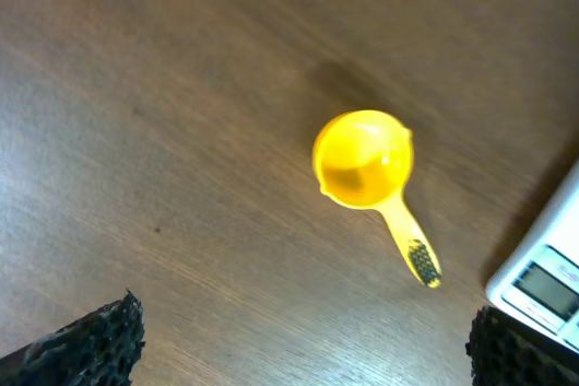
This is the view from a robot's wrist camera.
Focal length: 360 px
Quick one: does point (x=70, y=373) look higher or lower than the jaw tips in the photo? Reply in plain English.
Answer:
Point (x=70, y=373) is lower in the photo.
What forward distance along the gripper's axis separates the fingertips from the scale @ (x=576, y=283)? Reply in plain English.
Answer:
The along-axis distance from the fingertips to the scale @ (x=576, y=283) works out to 6.0 inches.
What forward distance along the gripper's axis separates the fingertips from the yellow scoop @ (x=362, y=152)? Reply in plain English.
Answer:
The along-axis distance from the fingertips to the yellow scoop @ (x=362, y=152) works out to 6.8 inches.
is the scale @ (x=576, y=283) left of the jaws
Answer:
no
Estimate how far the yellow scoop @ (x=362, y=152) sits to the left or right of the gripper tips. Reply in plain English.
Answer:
Lining my fingers up with the yellow scoop @ (x=362, y=152) takes a sideways move of 1.4 inches to the right.
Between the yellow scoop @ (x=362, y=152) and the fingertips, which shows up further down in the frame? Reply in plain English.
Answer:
In the frame, the fingertips appear further down.
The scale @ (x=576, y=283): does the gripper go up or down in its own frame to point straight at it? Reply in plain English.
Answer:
For pointing at the scale @ (x=576, y=283), the required vertical shift in the gripper's frame is down.
